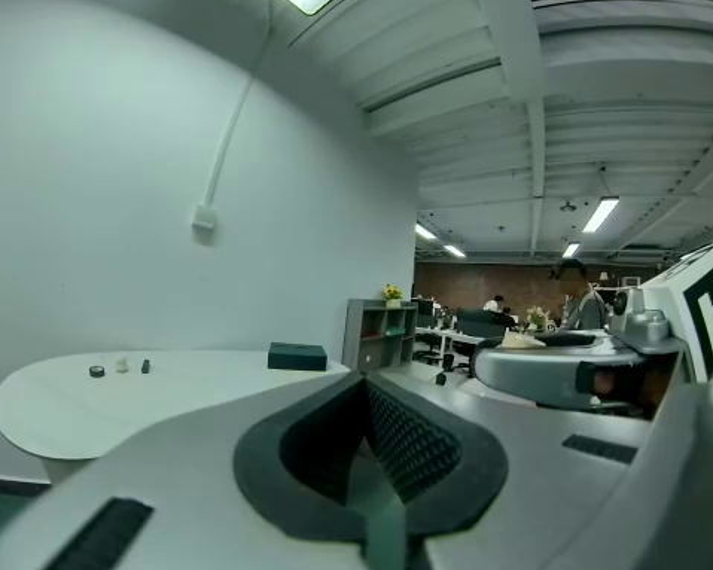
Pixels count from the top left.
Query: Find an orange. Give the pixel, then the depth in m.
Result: Orange not visible.
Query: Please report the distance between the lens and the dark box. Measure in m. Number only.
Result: 0.897
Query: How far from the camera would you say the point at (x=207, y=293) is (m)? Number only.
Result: 0.907
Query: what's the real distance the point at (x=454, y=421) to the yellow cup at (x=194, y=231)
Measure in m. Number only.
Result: Not in this picture.
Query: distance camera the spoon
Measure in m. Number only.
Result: Not found.
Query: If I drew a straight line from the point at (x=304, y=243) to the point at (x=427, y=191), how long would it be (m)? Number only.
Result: 2.328
